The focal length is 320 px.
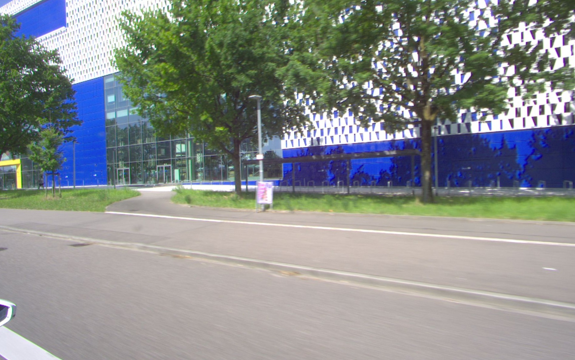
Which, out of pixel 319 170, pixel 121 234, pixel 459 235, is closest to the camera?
pixel 459 235

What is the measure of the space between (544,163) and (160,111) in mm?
26600

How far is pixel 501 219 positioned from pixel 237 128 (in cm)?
1512

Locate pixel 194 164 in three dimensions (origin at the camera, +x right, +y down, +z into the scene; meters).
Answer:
(-17.57, -2.78, 60.30)

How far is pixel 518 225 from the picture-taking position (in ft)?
27.3

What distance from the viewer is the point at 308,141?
1229 inches

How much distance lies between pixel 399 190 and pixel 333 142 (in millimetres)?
8168

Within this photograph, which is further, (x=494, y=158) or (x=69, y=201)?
(x=494, y=158)

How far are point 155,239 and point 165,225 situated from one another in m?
2.29

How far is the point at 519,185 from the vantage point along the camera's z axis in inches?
910

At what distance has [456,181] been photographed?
2519 centimetres

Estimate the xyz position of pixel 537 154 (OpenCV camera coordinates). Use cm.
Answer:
(1831, -177, 2264)

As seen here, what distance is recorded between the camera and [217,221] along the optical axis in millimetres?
10894

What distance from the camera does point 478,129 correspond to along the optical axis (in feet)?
79.8

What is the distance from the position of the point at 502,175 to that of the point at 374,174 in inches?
385

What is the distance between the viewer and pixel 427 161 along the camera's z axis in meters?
15.2

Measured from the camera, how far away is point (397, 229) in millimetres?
8480

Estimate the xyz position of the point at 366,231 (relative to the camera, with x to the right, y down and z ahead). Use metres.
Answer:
(2.08, 1.31, 8.26)

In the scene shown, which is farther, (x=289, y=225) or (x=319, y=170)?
(x=319, y=170)

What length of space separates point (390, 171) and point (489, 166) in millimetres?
7446

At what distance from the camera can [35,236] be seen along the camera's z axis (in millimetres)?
9730

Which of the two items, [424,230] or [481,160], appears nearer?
[424,230]

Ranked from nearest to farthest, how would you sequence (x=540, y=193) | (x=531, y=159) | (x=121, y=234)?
(x=121, y=234) < (x=540, y=193) < (x=531, y=159)
